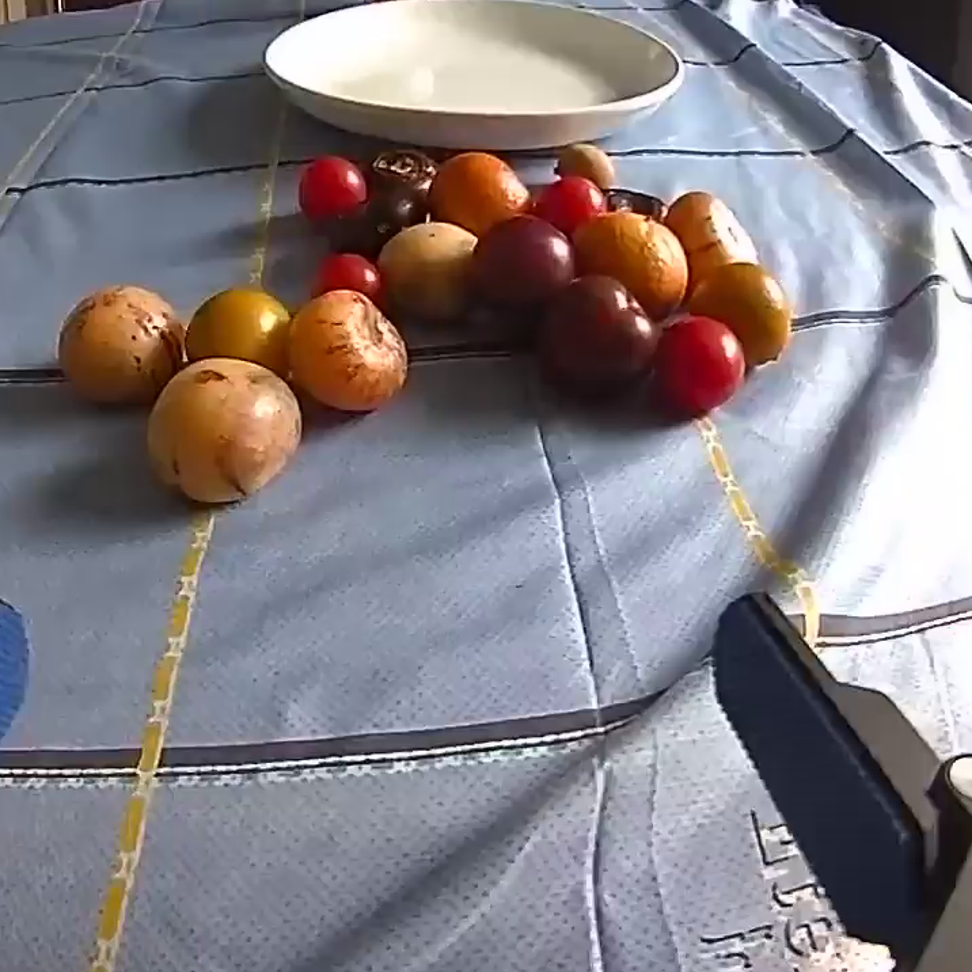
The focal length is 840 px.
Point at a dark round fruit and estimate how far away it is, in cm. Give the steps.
Location: (595, 337)
Opposite edges: (556, 296), (631, 384)
Size in pixels = sqrt((631 - 556)^2 + (384 - 296)^2) = 116 px
True size: about 3.8 cm
Distance from the camera = focal length * true size / size in pixels = 840 * 3.8 / 116 = 27.5 cm
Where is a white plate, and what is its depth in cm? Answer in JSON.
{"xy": [451, 73], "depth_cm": 53.3}
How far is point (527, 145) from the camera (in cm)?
41.2
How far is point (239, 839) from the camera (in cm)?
15.2
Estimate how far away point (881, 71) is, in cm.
53.7
